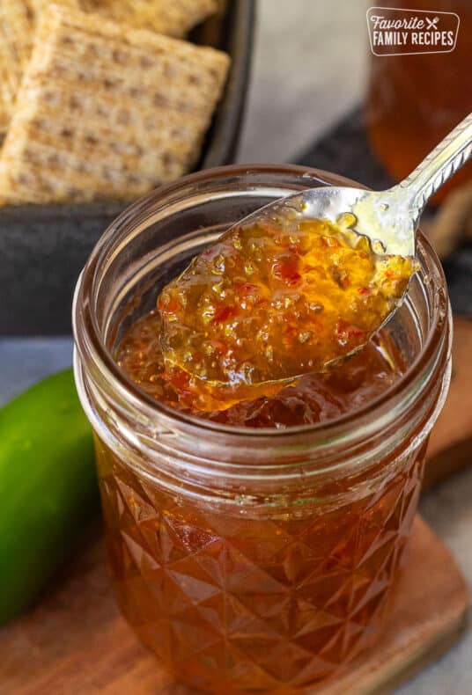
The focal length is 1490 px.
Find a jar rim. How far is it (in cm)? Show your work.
Position in the image: (207, 425)
Endpoints: (77, 285), (421, 375)
Span in pixels = sqrt((421 - 77)^2 + (375 - 285)^2) = 356 px
Actual span: about 6.6 cm
Depth = focal length * actual span / span in pixels = 1490 * 6.6 / 356 = 27.6 cm
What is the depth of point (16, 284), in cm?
39.2
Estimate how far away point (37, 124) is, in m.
0.389
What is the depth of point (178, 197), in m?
0.314
